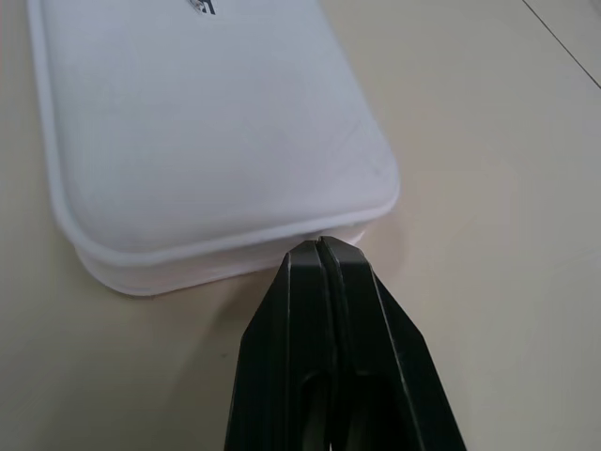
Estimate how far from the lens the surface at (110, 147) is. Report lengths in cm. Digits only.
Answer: 8.4
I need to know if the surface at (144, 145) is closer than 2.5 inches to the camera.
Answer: no
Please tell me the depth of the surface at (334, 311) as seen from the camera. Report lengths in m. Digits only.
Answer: 0.064
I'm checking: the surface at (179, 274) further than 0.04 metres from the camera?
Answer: yes
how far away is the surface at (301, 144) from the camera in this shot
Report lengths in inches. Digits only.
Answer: 4.0
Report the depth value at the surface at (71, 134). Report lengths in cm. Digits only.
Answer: 8.3
